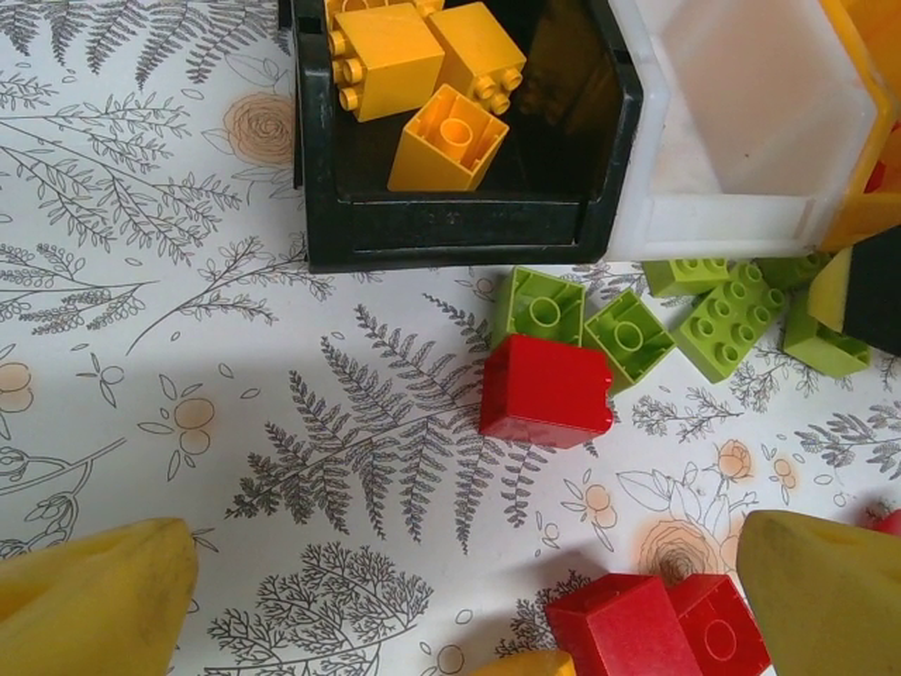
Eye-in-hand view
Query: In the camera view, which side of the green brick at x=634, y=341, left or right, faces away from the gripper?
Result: Right.
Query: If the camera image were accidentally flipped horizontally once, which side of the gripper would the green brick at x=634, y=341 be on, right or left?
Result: Left.
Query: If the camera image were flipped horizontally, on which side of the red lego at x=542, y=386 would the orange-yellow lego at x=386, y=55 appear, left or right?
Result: Right.
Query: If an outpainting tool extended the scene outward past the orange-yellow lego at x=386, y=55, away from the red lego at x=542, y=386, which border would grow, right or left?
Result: Left.
